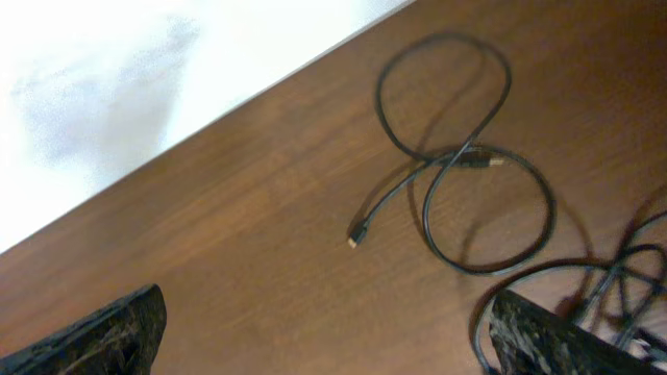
[request] distance the spot at pixel (381, 65) and the spot at pixel (227, 219)
I need it in millimetres.
[reply] About 265 millimetres
[request] How far from the camera would you say the spot at pixel (521, 41) is? I need it in millimetres.
[reply] About 370 millimetres
[request] Less than 900 millimetres between the lens and the spot at pixel (227, 219)?
[reply] Yep
[request] Find the real distance, not the image one, between the spot at pixel (113, 326) and the spot at pixel (361, 26). I need it in millimetres.
[reply] About 415 millimetres
